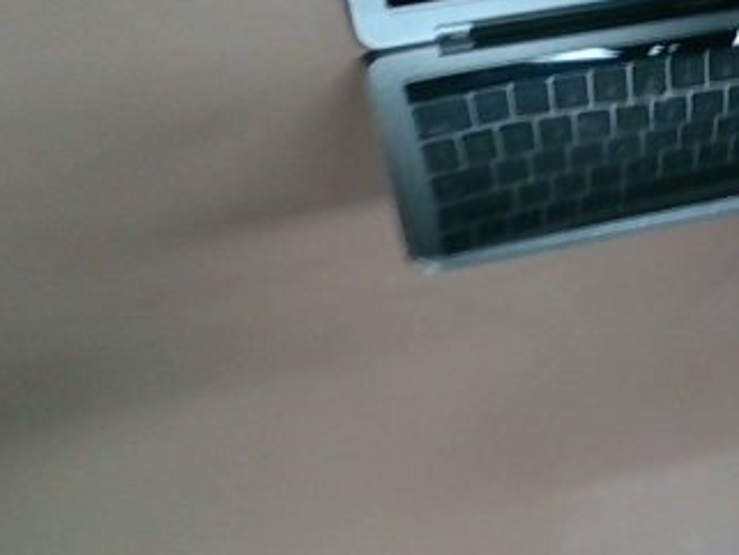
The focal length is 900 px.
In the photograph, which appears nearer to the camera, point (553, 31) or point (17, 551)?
point (553, 31)

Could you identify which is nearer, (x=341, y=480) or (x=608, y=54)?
(x=608, y=54)

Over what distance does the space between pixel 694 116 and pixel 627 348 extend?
0.229 meters

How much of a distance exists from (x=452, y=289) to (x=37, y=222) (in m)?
0.189

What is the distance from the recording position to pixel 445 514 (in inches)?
19.89

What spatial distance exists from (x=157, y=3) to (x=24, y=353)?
177 millimetres

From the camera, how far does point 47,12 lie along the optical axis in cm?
38.1

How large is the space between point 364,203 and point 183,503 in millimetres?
192

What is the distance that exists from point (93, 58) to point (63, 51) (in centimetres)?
1.1

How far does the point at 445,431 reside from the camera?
0.481 meters

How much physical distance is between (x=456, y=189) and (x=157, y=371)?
0.256m

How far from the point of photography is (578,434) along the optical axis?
0.488m

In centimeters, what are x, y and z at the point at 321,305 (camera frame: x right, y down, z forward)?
(-2.2, 1.4, 44.4)

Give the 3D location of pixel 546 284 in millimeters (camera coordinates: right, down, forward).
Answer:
(91, 4, 447)

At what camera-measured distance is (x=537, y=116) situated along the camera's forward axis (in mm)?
284

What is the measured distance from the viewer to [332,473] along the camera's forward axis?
0.487 m

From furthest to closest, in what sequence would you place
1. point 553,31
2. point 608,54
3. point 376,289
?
1. point 376,289
2. point 553,31
3. point 608,54

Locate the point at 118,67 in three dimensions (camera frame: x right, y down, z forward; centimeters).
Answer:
(-10.2, -8.7, 39.2)

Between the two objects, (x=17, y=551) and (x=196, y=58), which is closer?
(x=196, y=58)

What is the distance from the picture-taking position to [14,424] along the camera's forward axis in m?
0.461

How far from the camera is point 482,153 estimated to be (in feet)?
0.860

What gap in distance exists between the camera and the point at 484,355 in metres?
0.463

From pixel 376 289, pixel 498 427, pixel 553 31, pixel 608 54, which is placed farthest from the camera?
pixel 498 427
